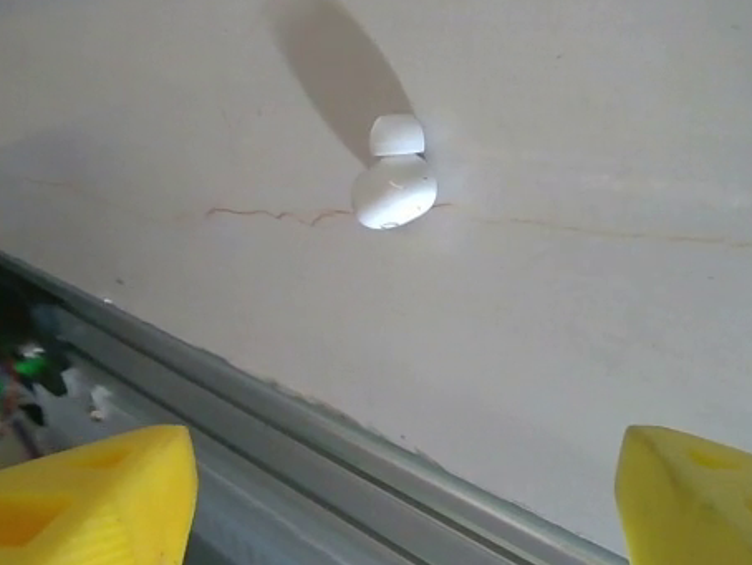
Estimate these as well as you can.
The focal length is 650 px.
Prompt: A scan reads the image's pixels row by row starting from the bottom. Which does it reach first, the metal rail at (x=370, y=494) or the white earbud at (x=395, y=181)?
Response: the metal rail

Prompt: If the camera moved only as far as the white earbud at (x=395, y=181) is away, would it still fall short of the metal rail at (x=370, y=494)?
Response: yes

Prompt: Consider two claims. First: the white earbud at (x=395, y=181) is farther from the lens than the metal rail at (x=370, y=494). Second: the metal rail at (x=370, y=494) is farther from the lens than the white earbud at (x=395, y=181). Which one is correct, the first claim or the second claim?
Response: the second claim

